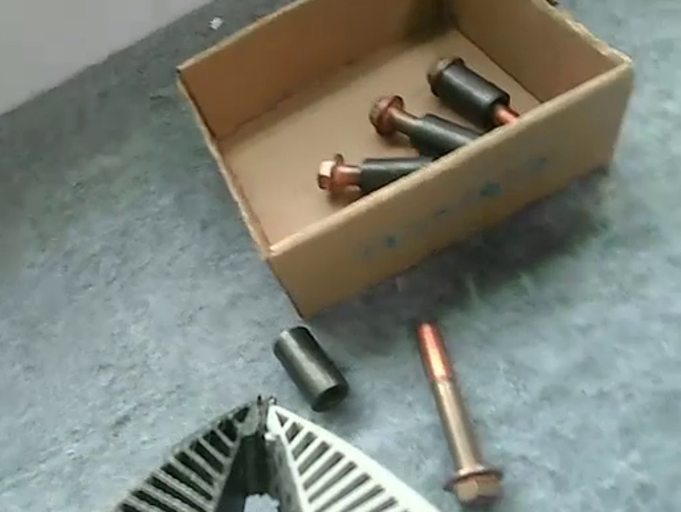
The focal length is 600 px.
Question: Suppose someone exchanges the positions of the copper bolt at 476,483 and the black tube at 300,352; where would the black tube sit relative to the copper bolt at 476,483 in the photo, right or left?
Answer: Right.

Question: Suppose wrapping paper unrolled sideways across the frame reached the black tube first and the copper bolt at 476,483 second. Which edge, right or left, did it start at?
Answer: Left.

